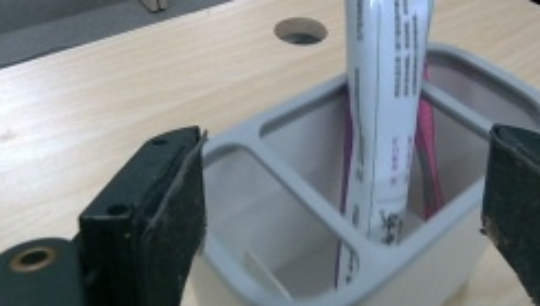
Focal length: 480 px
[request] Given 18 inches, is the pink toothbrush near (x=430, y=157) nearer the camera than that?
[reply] yes
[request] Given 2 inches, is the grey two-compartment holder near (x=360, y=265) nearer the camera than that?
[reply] no
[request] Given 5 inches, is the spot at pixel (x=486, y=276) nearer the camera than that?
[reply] no
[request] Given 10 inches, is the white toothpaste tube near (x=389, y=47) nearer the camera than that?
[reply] yes
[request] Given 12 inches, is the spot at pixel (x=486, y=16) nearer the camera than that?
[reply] no
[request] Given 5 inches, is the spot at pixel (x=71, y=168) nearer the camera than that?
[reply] no
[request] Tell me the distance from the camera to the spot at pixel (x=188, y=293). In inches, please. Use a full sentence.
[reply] As far as I can tell, the spot at pixel (x=188, y=293) is 9.9 inches from the camera.
